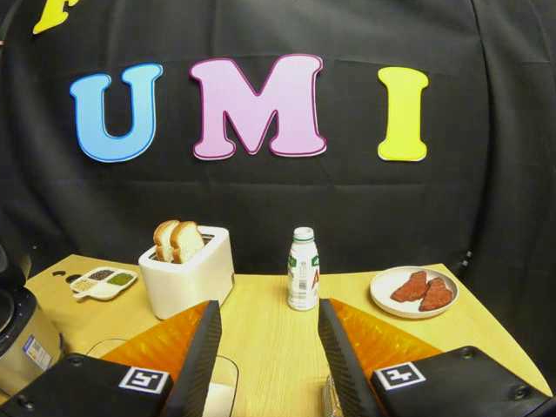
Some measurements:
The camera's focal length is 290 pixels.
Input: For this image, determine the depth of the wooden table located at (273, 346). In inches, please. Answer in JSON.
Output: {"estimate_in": 18.1}
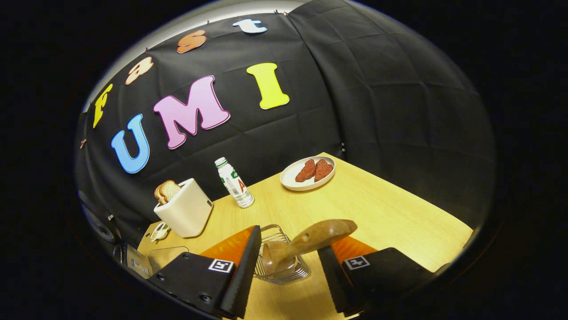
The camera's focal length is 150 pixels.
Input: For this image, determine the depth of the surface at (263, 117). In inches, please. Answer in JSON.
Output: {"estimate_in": 26.3}
